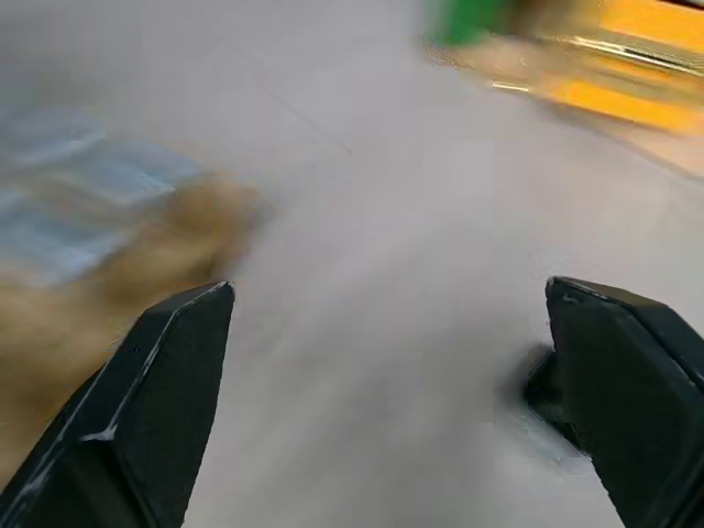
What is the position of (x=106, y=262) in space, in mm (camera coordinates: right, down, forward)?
(-92, 1, 166)

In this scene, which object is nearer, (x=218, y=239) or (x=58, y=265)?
(x=58, y=265)

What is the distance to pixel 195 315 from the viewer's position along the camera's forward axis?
0.259 feet

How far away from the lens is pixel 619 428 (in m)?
0.071

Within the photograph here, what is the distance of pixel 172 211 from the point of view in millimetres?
191

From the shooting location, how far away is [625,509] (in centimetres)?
6.9

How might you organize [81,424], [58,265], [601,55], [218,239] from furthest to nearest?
[601,55], [218,239], [58,265], [81,424]

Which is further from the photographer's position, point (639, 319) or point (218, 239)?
point (218, 239)

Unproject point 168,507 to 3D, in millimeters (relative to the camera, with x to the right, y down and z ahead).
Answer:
(-27, 38, 66)

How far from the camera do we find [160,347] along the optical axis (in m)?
0.066

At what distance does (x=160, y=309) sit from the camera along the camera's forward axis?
75 millimetres

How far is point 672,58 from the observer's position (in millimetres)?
273

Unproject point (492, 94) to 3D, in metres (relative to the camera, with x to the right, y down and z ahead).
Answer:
(0.121, -0.138, 0.358)

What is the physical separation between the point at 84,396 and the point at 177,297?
2.7 cm

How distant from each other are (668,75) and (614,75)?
1.22 inches

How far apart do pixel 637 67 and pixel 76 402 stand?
0.350 m

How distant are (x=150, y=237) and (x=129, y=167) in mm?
36

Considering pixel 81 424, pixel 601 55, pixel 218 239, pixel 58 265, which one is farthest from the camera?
pixel 601 55

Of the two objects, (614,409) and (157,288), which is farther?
(157,288)

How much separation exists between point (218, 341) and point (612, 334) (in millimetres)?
74

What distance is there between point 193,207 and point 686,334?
0.594ft

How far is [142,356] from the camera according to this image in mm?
64

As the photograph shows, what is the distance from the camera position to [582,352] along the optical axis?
3.29 inches
